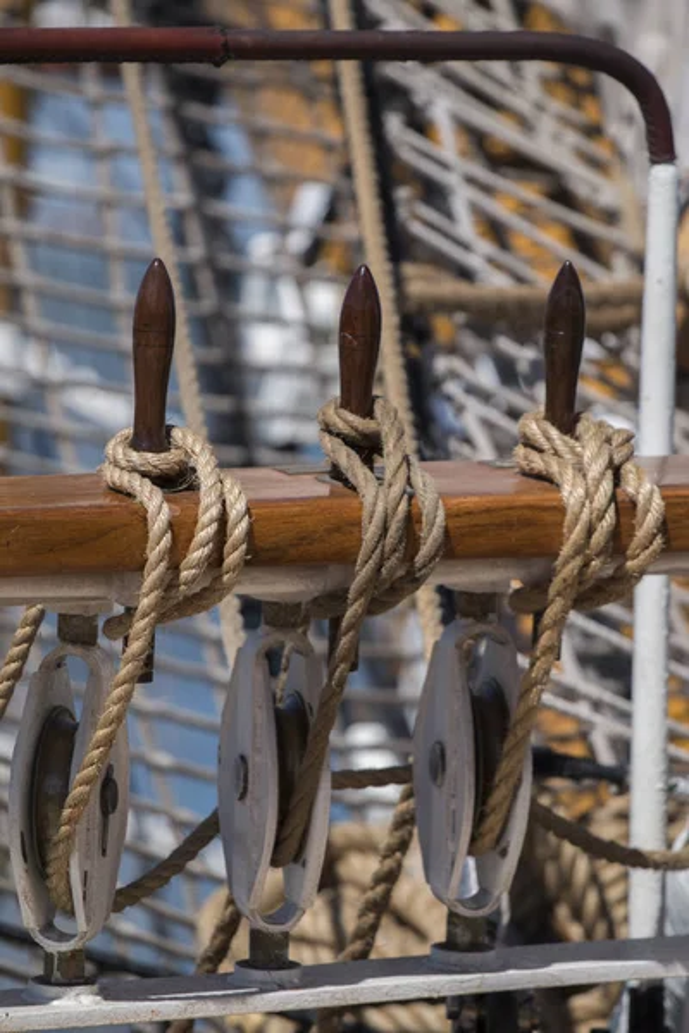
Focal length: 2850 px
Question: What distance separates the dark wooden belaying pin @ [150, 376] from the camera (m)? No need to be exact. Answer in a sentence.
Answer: It's 2.5 metres away.

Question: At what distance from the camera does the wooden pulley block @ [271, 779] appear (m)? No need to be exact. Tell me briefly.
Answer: Looks like 2.6 metres.

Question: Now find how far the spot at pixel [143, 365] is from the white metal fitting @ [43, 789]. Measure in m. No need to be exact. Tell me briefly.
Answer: Roughly 0.4 metres in a straight line.

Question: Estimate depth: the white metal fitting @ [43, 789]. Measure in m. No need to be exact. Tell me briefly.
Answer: About 2.5 metres from the camera.

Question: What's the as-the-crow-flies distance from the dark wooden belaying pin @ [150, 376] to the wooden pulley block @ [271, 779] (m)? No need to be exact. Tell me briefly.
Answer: Roughly 0.4 metres in a straight line.

